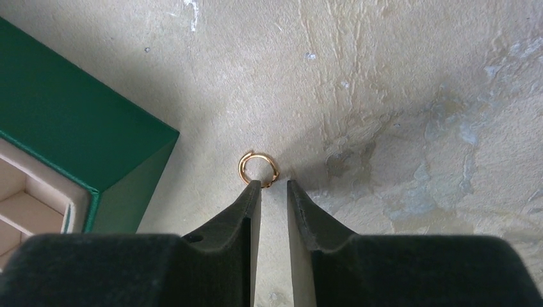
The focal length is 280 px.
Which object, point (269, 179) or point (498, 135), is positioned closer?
point (498, 135)

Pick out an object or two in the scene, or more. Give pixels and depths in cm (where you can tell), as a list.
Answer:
- thin ring (241, 170)
- green jewelry box (77, 121): 12.0 cm
- table (397, 96): 11.8 cm

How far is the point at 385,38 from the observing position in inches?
4.31

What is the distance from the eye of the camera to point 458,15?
3.97 inches

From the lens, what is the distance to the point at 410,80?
11.4 centimetres

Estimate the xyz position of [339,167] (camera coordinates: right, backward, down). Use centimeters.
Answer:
(3.1, -14.0, 0.5)

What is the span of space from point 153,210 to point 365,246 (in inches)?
7.10

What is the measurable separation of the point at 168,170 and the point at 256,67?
0.084 metres

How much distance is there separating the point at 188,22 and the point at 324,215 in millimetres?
102

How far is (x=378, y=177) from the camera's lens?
0.138m

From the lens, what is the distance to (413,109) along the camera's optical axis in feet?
0.391

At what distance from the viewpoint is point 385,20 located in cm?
10.7

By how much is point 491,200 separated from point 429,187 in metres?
0.028

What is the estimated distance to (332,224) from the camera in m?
0.087

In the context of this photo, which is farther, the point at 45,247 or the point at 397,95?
the point at 397,95

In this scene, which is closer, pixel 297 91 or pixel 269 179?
pixel 297 91

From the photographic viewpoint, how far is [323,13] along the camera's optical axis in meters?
0.110

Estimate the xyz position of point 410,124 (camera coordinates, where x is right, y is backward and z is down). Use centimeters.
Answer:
(5.9, -12.3, -1.5)
